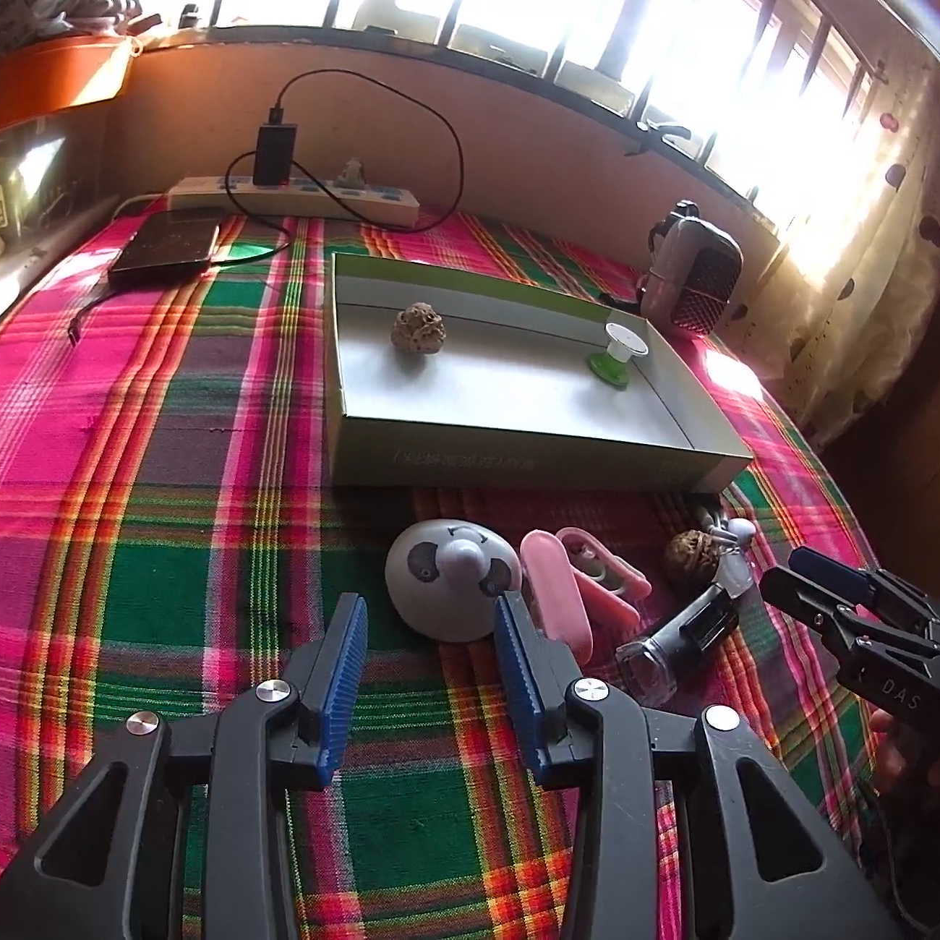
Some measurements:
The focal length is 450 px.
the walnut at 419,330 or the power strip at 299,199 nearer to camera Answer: walnut
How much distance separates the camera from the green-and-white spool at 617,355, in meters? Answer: 0.276
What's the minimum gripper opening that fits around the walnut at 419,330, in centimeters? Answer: 2.8
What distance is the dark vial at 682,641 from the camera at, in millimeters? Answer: 140
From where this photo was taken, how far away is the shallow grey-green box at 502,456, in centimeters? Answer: 17.3
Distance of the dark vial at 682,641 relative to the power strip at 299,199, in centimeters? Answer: 45.2
